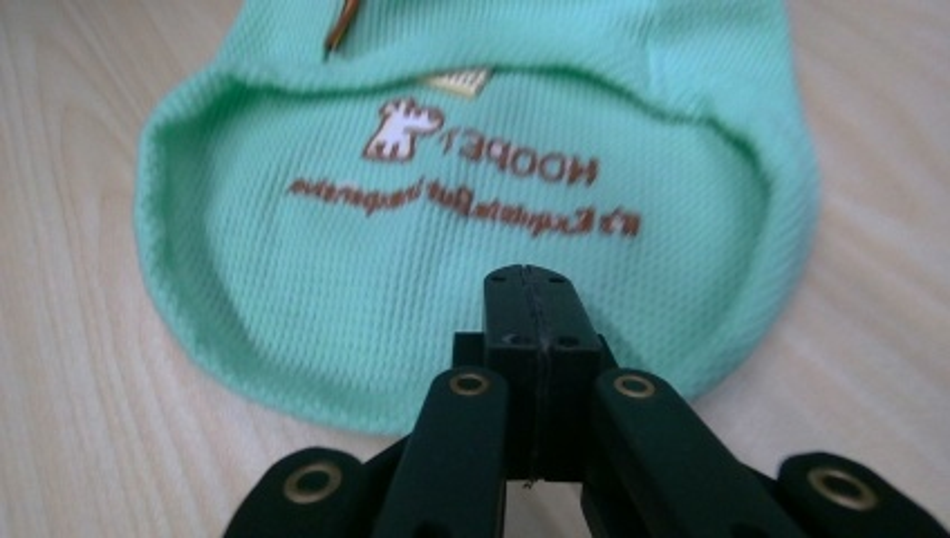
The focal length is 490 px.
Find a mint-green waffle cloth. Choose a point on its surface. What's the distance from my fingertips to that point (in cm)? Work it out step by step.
Where the fingertips would meet: pixel (512, 297), depth ≈ 11.2 cm
Mint-green waffle cloth: pixel (348, 187), depth ≈ 13.9 cm
Forward = object depth - fingertip depth = 13.9 - 11.2 = 2.7 cm
Right of the fingertips ≈ -4.5 cm
Down from the fingertips ≈ -3.0 cm
Distance = √(forward² + right² + down²) = √(2.7² + (-4.5)² + (-3.0)²) = 6.0 cm
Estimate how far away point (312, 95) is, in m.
0.153
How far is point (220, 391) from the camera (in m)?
0.119
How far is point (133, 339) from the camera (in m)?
0.127
